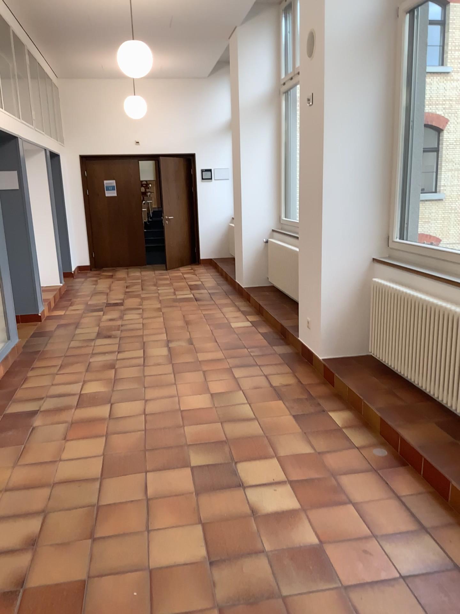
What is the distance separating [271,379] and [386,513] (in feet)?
6.05

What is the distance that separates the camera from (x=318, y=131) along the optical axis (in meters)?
3.96

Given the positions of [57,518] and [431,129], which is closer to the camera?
[57,518]

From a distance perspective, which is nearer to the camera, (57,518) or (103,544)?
(103,544)

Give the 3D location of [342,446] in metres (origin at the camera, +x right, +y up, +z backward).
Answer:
(0.69, -0.89, -3.10)

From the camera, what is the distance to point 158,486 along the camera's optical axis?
2.71 meters

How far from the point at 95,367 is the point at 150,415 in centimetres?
123

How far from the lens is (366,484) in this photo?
2.70 m

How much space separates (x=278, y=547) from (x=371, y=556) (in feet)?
1.30

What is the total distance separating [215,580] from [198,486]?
2.20ft

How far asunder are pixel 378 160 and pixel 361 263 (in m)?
0.81

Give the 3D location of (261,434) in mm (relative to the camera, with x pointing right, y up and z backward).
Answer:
(206, -858, -3271)

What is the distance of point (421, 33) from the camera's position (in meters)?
3.76

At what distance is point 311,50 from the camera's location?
3906mm

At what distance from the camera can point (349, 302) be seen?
4168 mm

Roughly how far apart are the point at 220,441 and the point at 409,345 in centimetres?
144

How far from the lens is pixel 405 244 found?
159 inches

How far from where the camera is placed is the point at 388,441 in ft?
10.0

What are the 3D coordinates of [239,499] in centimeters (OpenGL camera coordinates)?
(5, -101, -259)

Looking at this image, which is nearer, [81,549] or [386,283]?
[81,549]

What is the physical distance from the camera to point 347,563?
2.13 meters

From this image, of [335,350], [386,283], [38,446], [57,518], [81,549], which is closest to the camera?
[81,549]

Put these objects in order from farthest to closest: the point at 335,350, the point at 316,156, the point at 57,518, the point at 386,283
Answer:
1. the point at 335,350
2. the point at 316,156
3. the point at 386,283
4. the point at 57,518
